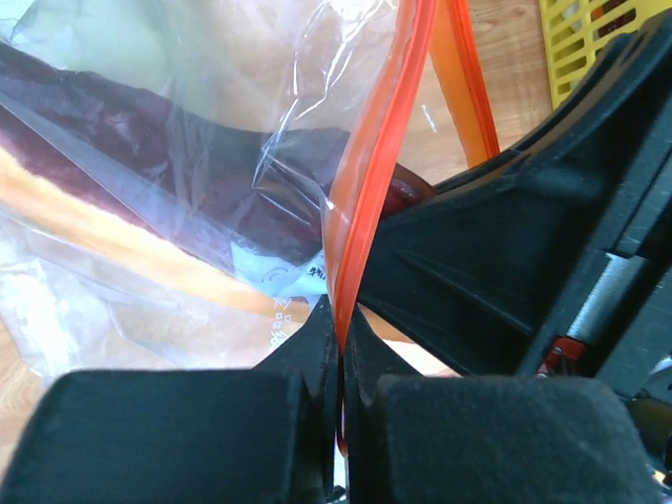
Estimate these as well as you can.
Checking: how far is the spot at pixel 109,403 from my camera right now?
3.3 cm.

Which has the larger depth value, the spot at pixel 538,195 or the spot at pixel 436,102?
The spot at pixel 436,102.

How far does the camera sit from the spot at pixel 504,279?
11.7 cm.

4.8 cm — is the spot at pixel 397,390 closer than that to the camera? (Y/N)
Y.

